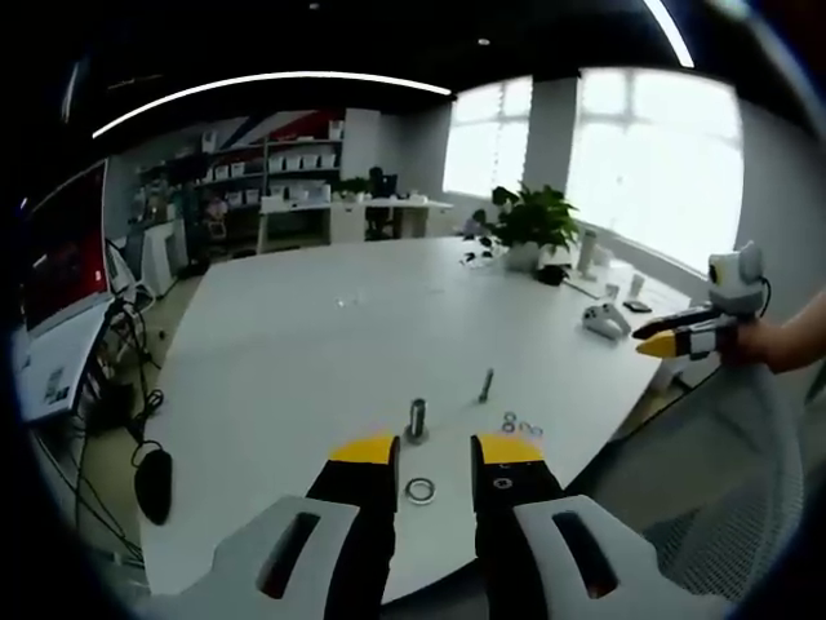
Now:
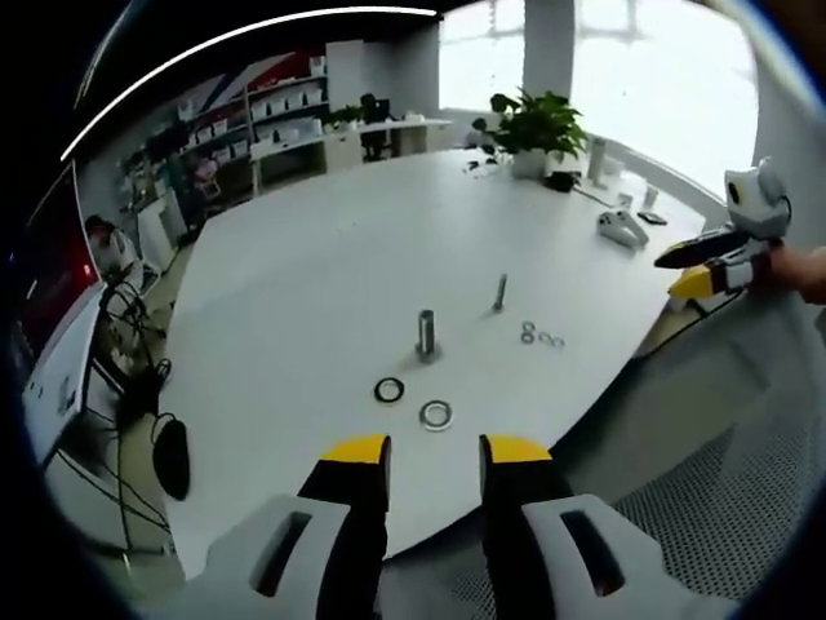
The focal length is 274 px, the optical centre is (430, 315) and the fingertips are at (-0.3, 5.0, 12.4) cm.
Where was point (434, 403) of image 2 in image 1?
[419, 480]
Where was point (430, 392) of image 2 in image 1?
[416, 470]
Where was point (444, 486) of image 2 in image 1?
[431, 549]
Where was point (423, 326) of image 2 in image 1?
[415, 412]
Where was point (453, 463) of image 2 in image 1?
[437, 530]
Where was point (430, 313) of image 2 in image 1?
[422, 402]
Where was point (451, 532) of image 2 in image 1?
[436, 588]
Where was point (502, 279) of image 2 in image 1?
[489, 373]
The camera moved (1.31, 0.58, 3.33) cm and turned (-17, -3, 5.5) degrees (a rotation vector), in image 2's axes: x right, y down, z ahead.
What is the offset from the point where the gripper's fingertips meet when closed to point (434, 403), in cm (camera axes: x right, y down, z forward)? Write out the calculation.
In image 1: (419, 480)
Lens distortion: too large to triangulate
Depth ≈ 29.2 cm
Right of the camera ≈ 0.5 cm
Down from the camera ≈ 9.8 cm
From the fingertips = (right, down, depth) - fingertips = (0.5, 9.8, 29.2) - (-0.3, 5.0, 12.4) = (0.8, 4.8, 16.8) cm
Is that point where the fingertips would close? no
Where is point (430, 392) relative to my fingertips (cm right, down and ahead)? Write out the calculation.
In image 1: (416, 470)
Lens distortion: too large to triangulate
Depth ≈ 30.2 cm
Right of the camera ≈ 0.0 cm
Down from the camera ≈ 8.7 cm
From the fingertips = (right, down, depth) - fingertips = (0.0, 8.7, 30.2) - (-0.3, 5.0, 12.4) = (0.3, 3.7, 17.8) cm
Is that point where the fingertips would close? no
